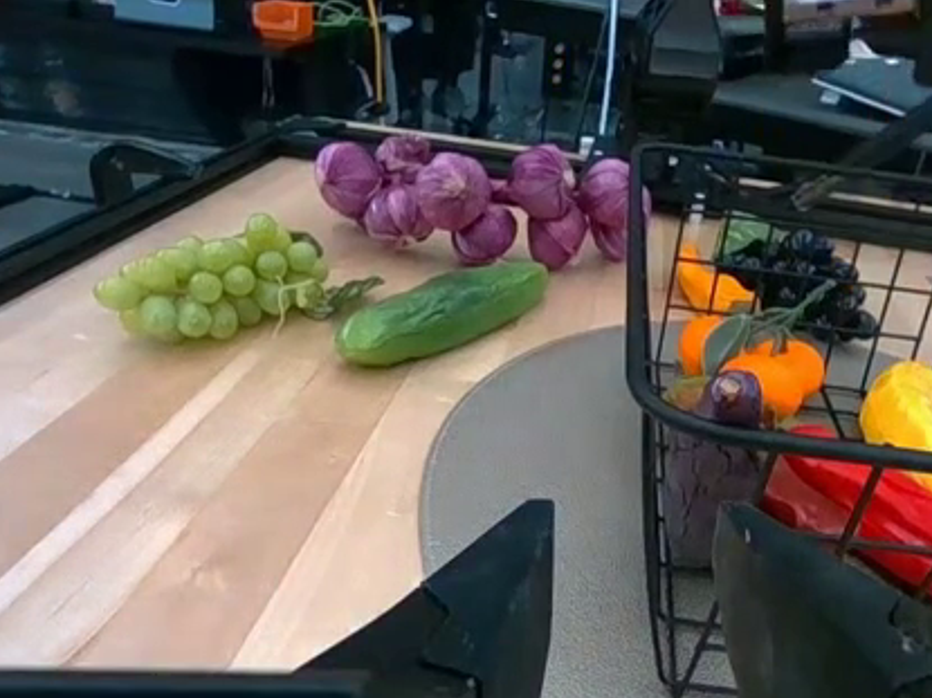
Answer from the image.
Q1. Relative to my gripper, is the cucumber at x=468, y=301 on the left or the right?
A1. Left, that's it.

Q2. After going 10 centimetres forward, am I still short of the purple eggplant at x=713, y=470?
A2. Yes

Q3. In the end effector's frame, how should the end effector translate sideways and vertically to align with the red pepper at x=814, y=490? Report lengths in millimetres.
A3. The sideways and vertical offset from the gripper's axis to the red pepper at x=814, y=490 is 91 millimetres to the right and 82 millimetres down.

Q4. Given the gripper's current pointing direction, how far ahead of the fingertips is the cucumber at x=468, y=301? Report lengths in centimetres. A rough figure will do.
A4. 34 centimetres in the pointing direction.

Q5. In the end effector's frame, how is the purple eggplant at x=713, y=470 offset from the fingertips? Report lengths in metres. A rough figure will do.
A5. It's 0.04 metres to the right, 0.06 metres down and 0.15 metres forward in the gripper's frame.

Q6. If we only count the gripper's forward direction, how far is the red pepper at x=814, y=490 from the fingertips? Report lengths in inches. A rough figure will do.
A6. 7 inches from the fingertips.

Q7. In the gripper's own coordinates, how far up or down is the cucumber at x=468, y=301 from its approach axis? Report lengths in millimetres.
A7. The up/down move of the end effector in its own frame that lines it up with the cucumber at x=468, y=301 is 34 millimetres down.

